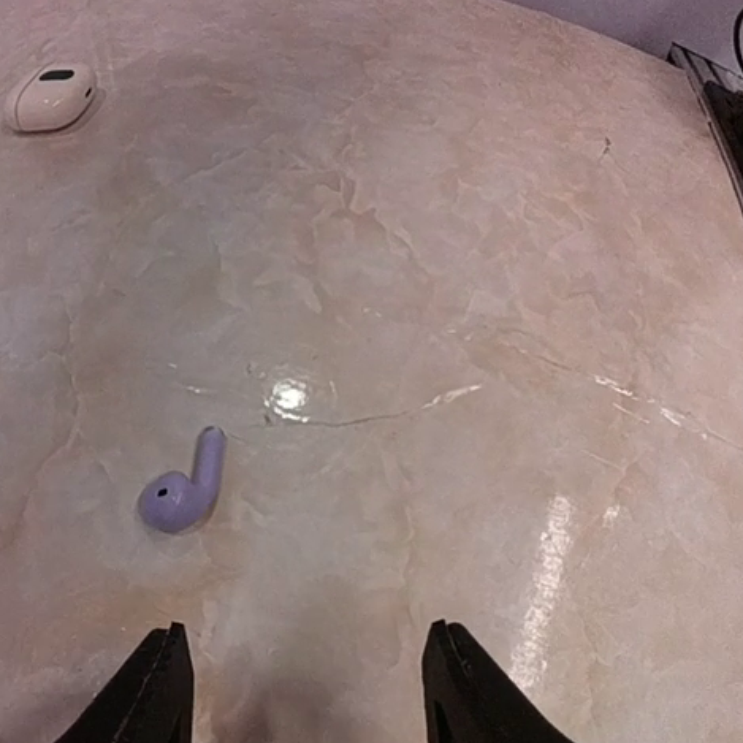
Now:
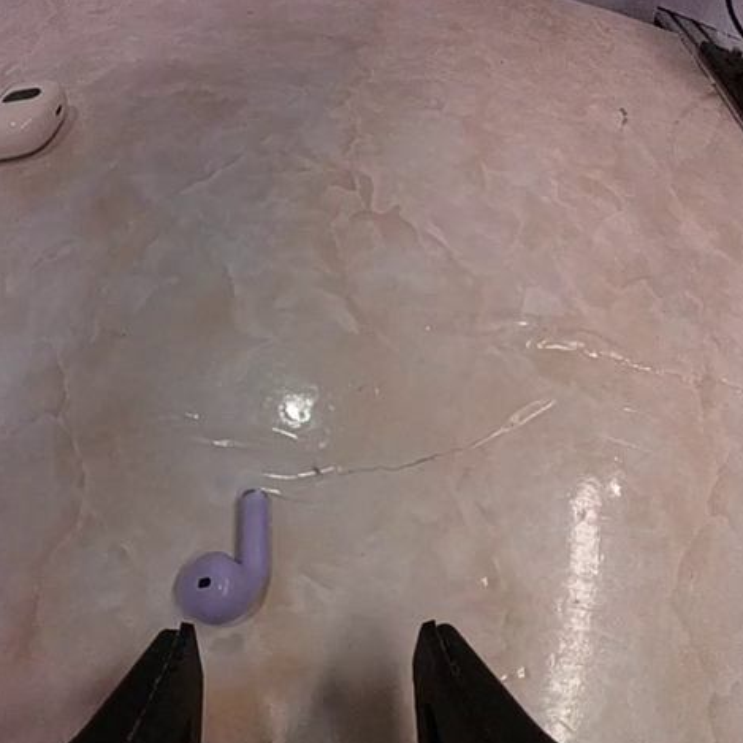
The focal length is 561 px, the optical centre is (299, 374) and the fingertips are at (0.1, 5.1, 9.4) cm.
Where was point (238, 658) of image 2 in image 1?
[183, 561]
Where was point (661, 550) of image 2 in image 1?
[560, 526]
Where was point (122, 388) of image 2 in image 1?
[117, 338]
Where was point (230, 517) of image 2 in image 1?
[192, 448]
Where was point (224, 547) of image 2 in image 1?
[183, 469]
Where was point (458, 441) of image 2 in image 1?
[390, 409]
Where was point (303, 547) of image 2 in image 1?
[247, 478]
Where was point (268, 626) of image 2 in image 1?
[210, 538]
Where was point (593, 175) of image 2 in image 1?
[562, 197]
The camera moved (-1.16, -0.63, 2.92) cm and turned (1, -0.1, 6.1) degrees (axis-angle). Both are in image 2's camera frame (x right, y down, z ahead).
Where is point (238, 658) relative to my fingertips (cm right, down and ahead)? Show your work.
Match in image 1: (183, 561)
Lens distortion: too large to triangulate
Depth ≈ 10.9 cm
Right of the camera ≈ -1.3 cm
Down from the camera ≈ 6.1 cm
Offset = (right, down, depth) - fingertips = (-1.3, 6.1, 10.9) - (0.1, 5.1, 9.4) = (-1.4, 1.0, 1.5) cm
Is that point where the fingertips would close? maybe
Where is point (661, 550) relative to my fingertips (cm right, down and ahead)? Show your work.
Match in image 1: (560, 526)
Lens distortion: too large to triangulate
Depth ≈ 11.7 cm
Right of the camera ≈ 9.2 cm
Down from the camera ≈ 4.5 cm
Offset = (right, down, depth) - fingertips = (9.2, 4.5, 11.7) - (0.1, 5.1, 9.4) = (9.1, -0.6, 2.3) cm
Is that point where the fingertips would close? no
